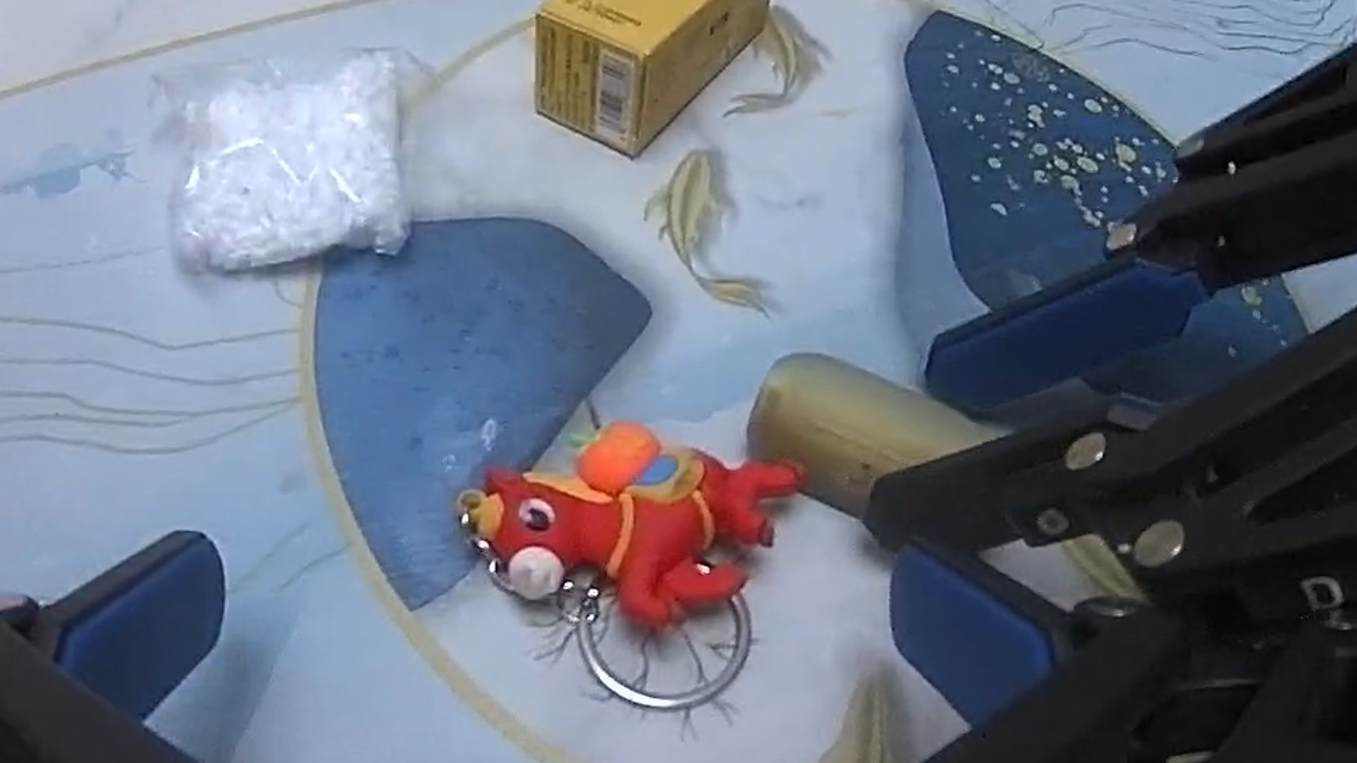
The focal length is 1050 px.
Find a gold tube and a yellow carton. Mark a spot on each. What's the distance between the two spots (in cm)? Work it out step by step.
Gold tube: pixel (835, 432), depth ≈ 17.6 cm
Yellow carton: pixel (656, 14), depth ≈ 23.0 cm
Difference in the image plane ≈ 9.1 cm
Depth difference = 23.0 - 17.6 = 5.4 cm
Straight-line distance = √(difference in the image plane² + depth difference²) = √(9.1² + 5.4²) = 10.6 cm
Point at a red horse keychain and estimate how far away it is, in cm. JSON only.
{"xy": [628, 517], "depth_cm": 16.8}
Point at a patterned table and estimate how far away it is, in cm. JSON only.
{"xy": [21, 437], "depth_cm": 18.8}
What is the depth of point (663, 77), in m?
0.235
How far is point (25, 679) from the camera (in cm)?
7.9
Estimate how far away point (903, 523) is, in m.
0.166
